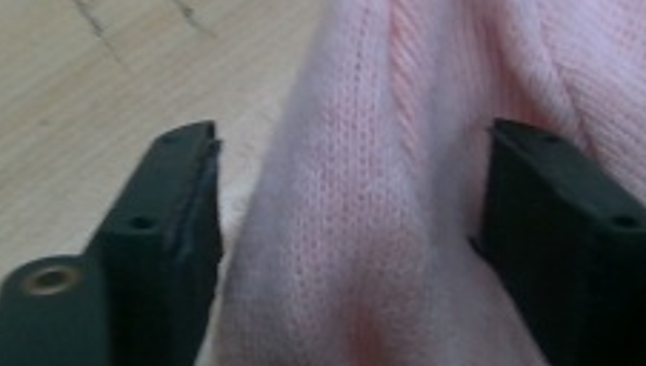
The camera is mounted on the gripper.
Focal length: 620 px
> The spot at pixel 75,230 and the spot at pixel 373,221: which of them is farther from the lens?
the spot at pixel 75,230
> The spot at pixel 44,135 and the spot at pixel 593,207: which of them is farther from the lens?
the spot at pixel 44,135
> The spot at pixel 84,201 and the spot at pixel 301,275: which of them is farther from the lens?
the spot at pixel 84,201
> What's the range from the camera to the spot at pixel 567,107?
11.1 cm
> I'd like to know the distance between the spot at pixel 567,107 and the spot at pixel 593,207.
4.0 cm
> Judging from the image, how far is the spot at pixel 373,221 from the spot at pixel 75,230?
8.2 cm
